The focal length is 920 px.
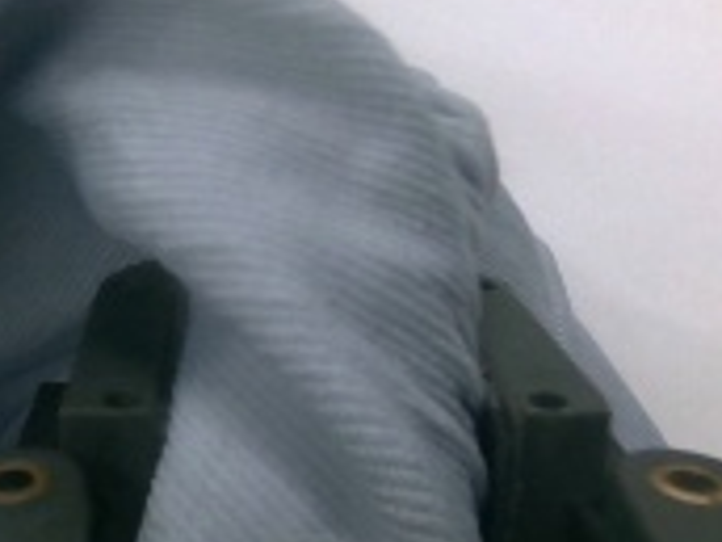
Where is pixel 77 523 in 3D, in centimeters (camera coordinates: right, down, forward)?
(-2.0, 1.8, 6.3)

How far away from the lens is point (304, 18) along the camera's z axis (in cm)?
8.6

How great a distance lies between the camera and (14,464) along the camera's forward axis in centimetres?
6.8

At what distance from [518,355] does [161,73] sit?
4.2 centimetres

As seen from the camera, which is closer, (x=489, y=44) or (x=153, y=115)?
(x=153, y=115)

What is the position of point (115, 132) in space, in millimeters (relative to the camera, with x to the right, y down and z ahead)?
(-23, -13, 82)

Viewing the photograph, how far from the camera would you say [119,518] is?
7.2cm

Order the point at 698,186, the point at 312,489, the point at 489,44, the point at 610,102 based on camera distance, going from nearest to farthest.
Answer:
the point at 312,489 < the point at 698,186 < the point at 610,102 < the point at 489,44

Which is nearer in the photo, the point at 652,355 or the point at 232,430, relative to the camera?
the point at 232,430

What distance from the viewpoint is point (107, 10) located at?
8.3 centimetres

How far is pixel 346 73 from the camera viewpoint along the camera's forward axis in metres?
0.09

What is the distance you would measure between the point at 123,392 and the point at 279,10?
38 mm

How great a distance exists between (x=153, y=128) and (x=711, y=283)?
0.18 meters

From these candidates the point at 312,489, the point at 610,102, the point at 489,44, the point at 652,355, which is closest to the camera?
the point at 312,489

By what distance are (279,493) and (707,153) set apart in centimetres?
23.0

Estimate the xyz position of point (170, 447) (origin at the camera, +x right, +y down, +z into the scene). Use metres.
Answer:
(-0.016, 0.015, 0.075)

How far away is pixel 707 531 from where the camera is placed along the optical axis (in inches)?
2.71

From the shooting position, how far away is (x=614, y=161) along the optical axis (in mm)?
272

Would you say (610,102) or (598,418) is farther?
(610,102)

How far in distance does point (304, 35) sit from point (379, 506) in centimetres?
4.3

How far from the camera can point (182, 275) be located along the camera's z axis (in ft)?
0.26

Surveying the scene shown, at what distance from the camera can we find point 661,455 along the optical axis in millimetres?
78
